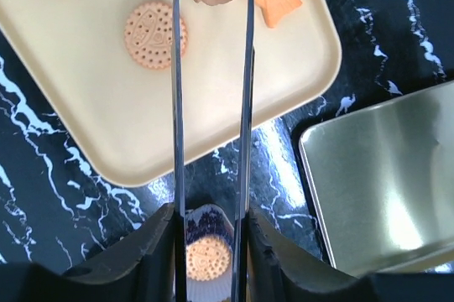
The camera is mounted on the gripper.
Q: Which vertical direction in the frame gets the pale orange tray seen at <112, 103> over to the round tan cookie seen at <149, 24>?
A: Up
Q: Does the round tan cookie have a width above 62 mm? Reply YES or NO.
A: NO
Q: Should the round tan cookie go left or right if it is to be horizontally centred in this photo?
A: Right
